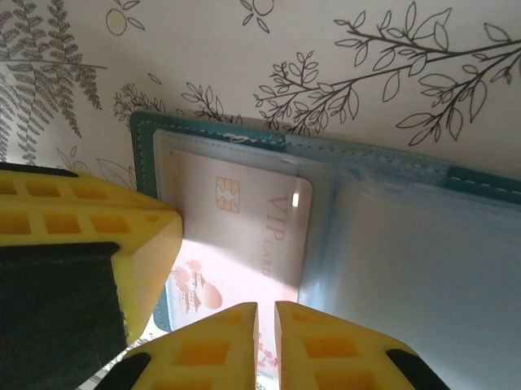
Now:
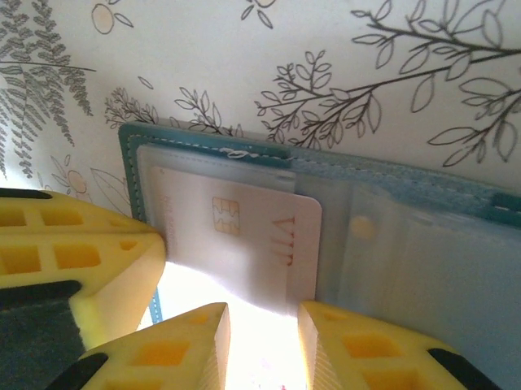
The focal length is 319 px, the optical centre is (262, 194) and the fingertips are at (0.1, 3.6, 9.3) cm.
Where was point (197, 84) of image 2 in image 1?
[202, 80]
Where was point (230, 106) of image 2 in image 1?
[232, 98]
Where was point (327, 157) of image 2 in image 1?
[317, 141]
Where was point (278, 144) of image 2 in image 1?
[274, 130]
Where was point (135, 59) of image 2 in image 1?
[145, 58]
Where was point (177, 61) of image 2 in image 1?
[185, 60]
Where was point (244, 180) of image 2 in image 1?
[244, 162]
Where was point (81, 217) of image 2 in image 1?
[107, 193]
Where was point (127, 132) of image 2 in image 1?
[138, 119]
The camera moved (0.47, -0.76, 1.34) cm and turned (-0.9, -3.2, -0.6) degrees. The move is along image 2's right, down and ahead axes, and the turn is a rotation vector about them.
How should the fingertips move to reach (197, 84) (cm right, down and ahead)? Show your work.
In image 1: (202, 80)
Lens distortion: small
With the camera's turn undone = (202, 80) rotated by (0.9, 3.2, 0.6) degrees = (221, 75)
Shift in x = 221 - 197 = 24 px
Pixels from centre = 221 - 262 = -41 px
Depth = (focal length × move right - pixels from centre × move ahead) / shift = (319 × 0.47 - (-41) × 1.34) / 24 = (149.93 - (-54.94)) / 24 = 204.87 / 24 = 8.5 cm
Right of the camera = (x - centre x) × depth / focal length = (197 - 262) × 8.5 / 319 = -1.7 cm
Down from the camera = (y - centre y) × depth / focal length = (84 - 194) × 8.5 / 319 = -2.9 cm
From the fingertips = (right, down, depth) - fingertips = (-1.7, -2.9, 8.5) - (0.1, 3.6, 9.3) = (-1.8, -6.5, -0.8) cm
Is that point where the fingertips would close? no
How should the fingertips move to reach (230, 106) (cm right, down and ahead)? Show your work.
In image 1: (232, 98)
Lens distortion: small
With the camera's turn undone = (232, 98) rotated by (0.9, 3.2, 0.6) degrees = (251, 93)
Shift in x = 251 - 230 = 21 px
Pixels from centre = 251 - 262 = -11 px
Depth = (focal length × move right - pixels from centre × move ahead) / shift = (319 × 0.47 - (-11) × 1.34) / 21 = (149.93 - (-14.74)) / 21 = 164.67 / 21 = 7.8 cm
Right of the camera = (x - centre x) × depth / focal length = (230 - 262) × 7.8 / 319 = -0.8 cm
Down from the camera = (y - centre y) × depth / focal length = (106 - 194) × 7.8 / 319 = -2.2 cm
From the fingertips = (right, down, depth) - fingertips = (-0.8, -2.2, 7.8) - (0.1, 3.6, 9.3) = (-0.9, -5.8, -1.5) cm
Is that point where the fingertips would close? no
